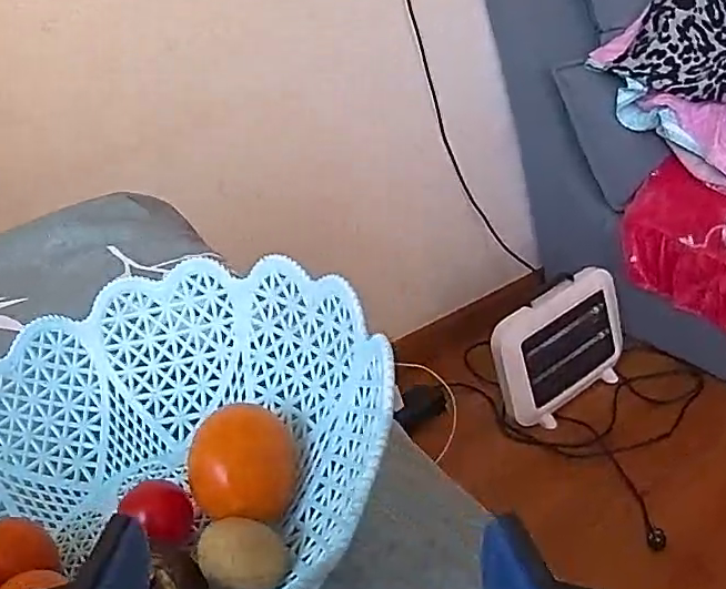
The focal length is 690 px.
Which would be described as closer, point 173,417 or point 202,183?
point 173,417

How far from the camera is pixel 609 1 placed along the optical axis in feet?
4.348

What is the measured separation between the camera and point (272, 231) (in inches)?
53.85

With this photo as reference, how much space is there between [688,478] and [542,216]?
730mm

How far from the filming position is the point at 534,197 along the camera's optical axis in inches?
62.82

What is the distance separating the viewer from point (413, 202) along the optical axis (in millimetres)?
1501

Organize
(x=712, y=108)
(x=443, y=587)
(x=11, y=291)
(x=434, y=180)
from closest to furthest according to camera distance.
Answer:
(x=443, y=587)
(x=11, y=291)
(x=712, y=108)
(x=434, y=180)

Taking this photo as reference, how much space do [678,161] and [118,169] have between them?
1.079 meters

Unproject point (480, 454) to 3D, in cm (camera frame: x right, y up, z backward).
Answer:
(23.3, -31.0, -130.7)

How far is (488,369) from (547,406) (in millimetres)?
224

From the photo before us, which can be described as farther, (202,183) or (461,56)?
(461,56)

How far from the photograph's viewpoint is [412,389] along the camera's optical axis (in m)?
1.506

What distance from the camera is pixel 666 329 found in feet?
4.423

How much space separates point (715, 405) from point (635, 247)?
35.6cm

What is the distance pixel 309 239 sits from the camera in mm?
1411

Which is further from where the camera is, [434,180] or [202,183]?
[434,180]

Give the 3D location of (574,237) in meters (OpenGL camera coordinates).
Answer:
(0.491, 0.136, -1.536)

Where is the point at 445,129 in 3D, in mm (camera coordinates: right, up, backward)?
(185, 367, -1484)

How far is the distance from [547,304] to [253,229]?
1.941ft

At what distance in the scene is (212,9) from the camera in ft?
3.896

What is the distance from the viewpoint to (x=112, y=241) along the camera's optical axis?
20.88 inches

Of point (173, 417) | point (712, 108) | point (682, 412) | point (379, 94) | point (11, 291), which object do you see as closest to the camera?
point (173, 417)

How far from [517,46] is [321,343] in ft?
4.471
